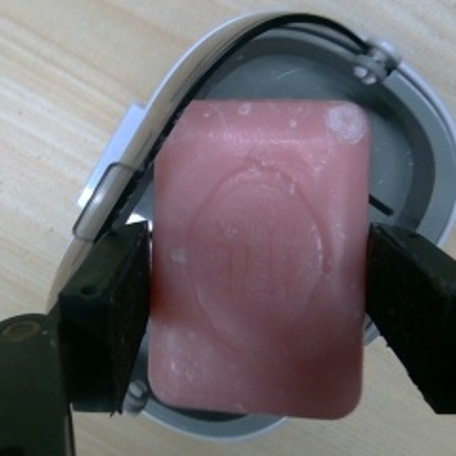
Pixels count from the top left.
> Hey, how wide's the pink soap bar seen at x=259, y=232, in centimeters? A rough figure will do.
~5 cm
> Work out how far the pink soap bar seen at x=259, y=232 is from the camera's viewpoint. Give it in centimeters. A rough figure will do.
~9 cm
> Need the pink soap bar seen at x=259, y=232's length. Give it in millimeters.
~70 mm
